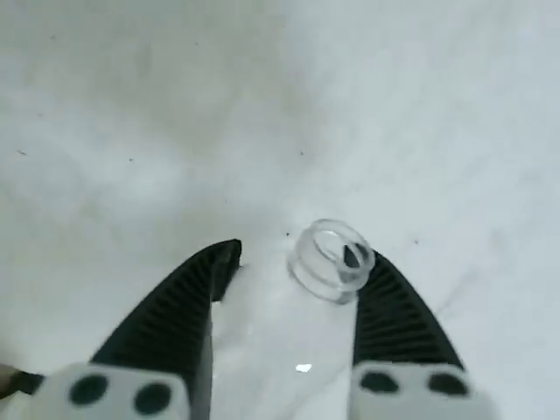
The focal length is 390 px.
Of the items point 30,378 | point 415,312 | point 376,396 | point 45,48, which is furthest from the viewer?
point 30,378

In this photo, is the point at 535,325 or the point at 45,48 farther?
the point at 535,325

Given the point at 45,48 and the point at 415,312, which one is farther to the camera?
the point at 45,48

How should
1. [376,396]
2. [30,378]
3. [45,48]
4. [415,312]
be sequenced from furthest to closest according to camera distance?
[30,378]
[45,48]
[415,312]
[376,396]

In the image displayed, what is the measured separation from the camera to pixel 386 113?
14.9 centimetres

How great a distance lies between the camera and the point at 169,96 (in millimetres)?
141

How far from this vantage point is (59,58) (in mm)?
134

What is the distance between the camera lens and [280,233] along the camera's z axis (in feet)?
0.539

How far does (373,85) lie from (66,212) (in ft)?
0.416

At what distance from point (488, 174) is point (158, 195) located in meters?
0.133

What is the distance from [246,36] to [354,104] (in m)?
0.046

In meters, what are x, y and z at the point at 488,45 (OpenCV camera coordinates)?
(0.073, -0.060, 0.143)

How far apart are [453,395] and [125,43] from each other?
0.139 metres

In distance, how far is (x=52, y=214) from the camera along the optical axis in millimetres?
155

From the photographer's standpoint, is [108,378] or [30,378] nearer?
[108,378]

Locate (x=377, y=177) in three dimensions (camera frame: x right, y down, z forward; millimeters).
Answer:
(36, -13, 158)

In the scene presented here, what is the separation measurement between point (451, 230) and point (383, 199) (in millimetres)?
34

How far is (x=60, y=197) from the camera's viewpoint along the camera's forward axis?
6.00 inches

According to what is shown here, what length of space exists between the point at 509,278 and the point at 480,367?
0.051 m

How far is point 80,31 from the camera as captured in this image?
0.432ft

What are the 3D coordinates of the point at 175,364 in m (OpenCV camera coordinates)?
(-0.024, 0.033, 0.084)

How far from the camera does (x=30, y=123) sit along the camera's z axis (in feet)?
0.464

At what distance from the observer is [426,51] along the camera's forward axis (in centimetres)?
14.2
